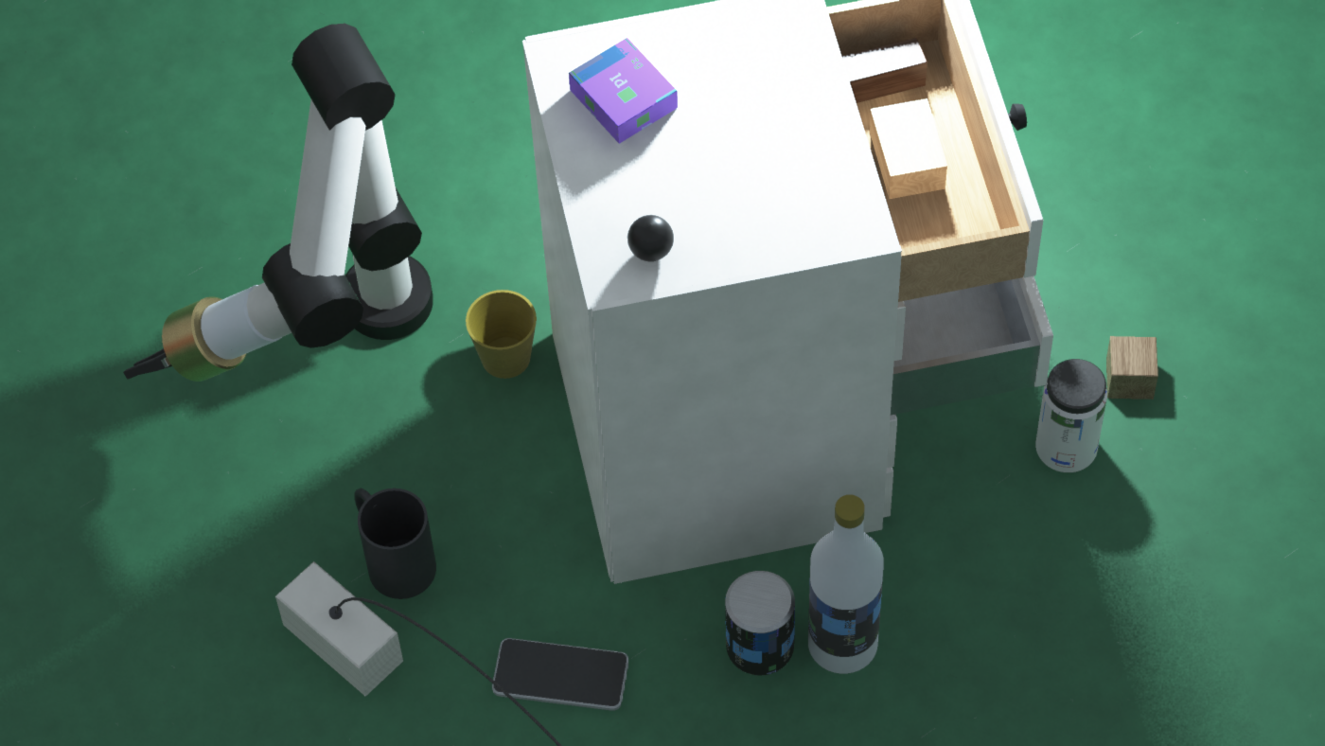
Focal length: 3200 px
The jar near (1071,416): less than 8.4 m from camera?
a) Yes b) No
a)
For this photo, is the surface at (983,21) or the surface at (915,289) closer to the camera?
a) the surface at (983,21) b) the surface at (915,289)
b)
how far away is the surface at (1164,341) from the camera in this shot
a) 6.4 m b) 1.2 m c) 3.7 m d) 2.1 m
c)
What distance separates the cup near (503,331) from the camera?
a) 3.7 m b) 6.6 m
a)
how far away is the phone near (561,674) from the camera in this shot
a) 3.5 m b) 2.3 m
a)
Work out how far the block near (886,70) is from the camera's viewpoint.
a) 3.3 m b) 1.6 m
a)
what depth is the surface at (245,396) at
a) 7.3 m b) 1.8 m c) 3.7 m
c)
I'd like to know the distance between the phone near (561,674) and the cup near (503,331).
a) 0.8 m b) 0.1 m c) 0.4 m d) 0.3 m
c)
